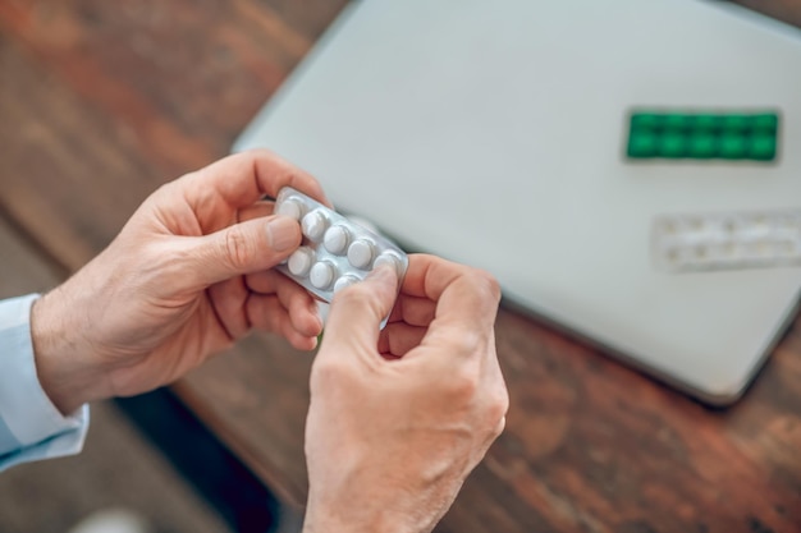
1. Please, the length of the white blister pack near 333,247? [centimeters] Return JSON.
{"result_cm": 7.4}
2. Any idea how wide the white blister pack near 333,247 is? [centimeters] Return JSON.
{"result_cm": 4.2}
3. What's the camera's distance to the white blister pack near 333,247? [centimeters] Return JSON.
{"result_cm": 66.9}
